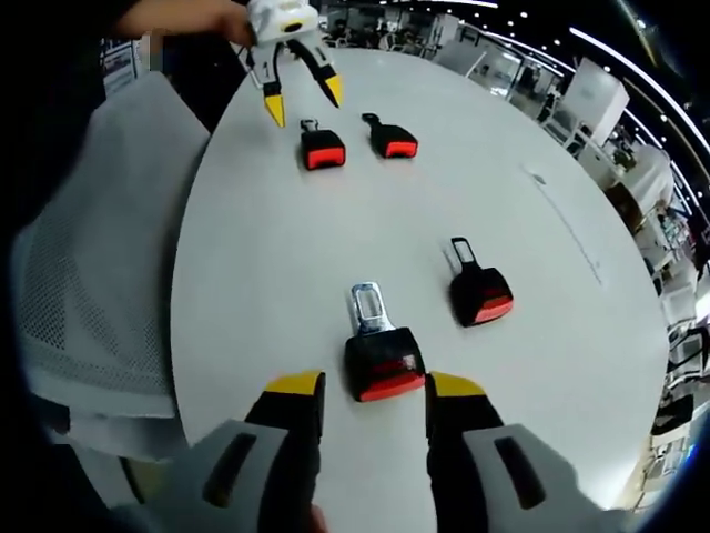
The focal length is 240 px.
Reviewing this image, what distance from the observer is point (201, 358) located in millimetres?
146

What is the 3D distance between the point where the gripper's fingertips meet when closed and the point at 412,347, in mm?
37

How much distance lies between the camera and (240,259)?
0.638 feet

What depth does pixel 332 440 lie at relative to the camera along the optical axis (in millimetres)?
133

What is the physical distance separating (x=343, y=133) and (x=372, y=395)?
0.349 m

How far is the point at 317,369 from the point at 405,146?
280mm

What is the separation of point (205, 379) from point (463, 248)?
0.841 ft

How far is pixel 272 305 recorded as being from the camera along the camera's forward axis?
0.582ft

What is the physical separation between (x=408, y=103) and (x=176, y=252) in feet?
1.754

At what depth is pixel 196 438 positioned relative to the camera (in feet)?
0.367

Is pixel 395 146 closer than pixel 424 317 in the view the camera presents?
No

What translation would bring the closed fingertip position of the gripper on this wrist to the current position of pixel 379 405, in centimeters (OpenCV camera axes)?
(0.8, 3.6, 2.4)

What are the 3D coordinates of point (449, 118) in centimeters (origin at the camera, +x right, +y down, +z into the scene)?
(19.7, -34.8, 42.7)

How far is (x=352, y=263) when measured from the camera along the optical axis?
0.206 m

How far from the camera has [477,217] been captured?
25.9cm

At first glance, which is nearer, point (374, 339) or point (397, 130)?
point (374, 339)

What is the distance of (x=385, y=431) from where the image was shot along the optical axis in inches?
5.51

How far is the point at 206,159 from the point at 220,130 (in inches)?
4.15

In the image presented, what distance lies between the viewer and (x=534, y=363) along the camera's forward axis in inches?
6.85

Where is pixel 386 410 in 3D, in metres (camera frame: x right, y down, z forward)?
(0.017, 0.101, 0.148)

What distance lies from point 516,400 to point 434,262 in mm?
157

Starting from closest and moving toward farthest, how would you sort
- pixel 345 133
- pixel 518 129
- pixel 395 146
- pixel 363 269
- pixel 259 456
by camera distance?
pixel 259 456
pixel 363 269
pixel 395 146
pixel 345 133
pixel 518 129

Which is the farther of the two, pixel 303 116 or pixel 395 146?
pixel 303 116

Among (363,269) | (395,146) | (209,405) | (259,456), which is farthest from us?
(395,146)

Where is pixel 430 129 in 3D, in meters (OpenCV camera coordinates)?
(0.127, -0.266, 0.372)

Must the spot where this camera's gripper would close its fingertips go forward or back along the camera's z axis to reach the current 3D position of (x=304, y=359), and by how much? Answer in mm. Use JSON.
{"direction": "forward", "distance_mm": 35}

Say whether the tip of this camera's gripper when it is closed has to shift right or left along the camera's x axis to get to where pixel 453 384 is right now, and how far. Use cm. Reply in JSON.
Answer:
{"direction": "right", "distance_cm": 3.5}
